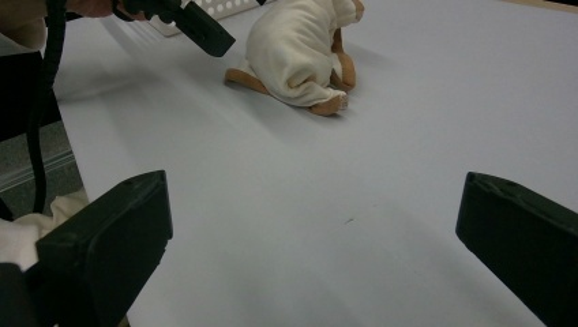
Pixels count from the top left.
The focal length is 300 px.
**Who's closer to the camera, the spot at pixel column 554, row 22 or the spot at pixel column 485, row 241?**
The spot at pixel column 485, row 241.

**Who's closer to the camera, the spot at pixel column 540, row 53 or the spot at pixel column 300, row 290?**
The spot at pixel column 300, row 290.

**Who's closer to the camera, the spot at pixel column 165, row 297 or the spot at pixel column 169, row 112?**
The spot at pixel column 165, row 297.

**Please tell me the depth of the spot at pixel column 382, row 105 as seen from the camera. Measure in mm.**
245 millimeters.

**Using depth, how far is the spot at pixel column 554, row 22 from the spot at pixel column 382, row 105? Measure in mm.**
247 millimeters.

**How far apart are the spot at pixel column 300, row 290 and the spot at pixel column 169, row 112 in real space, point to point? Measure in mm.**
196 millimeters.

